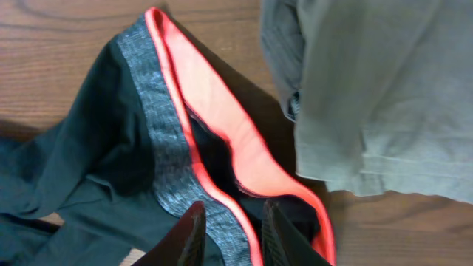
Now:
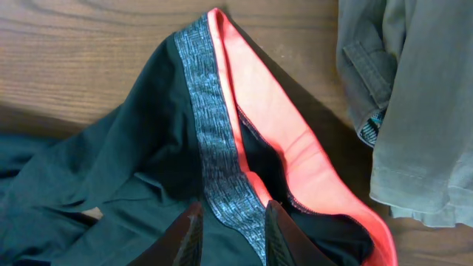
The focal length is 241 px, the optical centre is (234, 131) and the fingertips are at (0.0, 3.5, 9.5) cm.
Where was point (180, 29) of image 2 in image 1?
[122, 31]
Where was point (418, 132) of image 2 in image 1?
[330, 107]
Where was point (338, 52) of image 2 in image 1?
[259, 38]
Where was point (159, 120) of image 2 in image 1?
[110, 122]
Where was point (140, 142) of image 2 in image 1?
[90, 145]
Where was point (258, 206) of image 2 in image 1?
[202, 194]
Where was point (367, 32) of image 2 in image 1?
[284, 17]
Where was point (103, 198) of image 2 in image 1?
[57, 203]
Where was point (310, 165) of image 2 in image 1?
[249, 150]
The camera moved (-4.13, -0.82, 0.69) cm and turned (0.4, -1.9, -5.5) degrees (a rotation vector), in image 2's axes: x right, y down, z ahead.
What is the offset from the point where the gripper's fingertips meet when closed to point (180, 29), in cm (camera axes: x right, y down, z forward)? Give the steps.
Match in image 1: (122, 31)
Lens distortion: small
Without the rotation = (122, 31) rotated by (-0.4, 1.9, 5.5) degrees = (142, 25)
Disparity in x = 142 − 180 = -38 px
Pixels from centre = 142 − 234 = -92 px
Depth = (focal length × move right − pixels from centre × move ahead) ÷ disparity = (241 × (-4.13) − (-92) × 0.69) ÷ (-38) = (-995.33 − (-63.48)) ÷ (-38) = -931.85 ÷ (-38) = 24.5 cm
Right of the camera = (x − centre x) × depth ÷ focal length = (180 − 234) × 24.5 ÷ 241 = -5.5 cm
Down from the camera = (y − centre y) × depth ÷ focal length = (29 − 131) × 24.5 ÷ 241 = -10.4 cm
From the fingertips = (right, down, depth) − fingertips = (-5.5, -10.4, 24.5) − (0.0, 3.5, 9.5) = (-5.5, -13.9, 15.0) cm
Between the fingers? no
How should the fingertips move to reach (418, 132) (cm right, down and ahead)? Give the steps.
Match in image 1: (330, 107)
Lens distortion: small
Without the rotation = (330, 107) rotated by (-0.4, 1.9, 5.5) degrees = (341, 118)
Disparity in x = 341 − 418 = -77 px
Pixels from centre = 341 − 234 = 107 px
Depth = (focal length × move right − pixels from centre × move ahead) ÷ disparity = (241 × (-4.13) − 107 × 0.69) ÷ (-77) = (-995.33 − 73.83) ÷ (-77) = -1069.16 ÷ (-77) = 13.9 cm
Right of the camera ≈ 10.8 cm
Down from the camera ≈ 0.0 cm
From the fingertips = (right, down, depth) − fingertips = (10.8, 0.0, 13.9) − (0.0, 3.5, 9.5) = (10.8, -3.5, 4.4) cm
Between the fingers? no
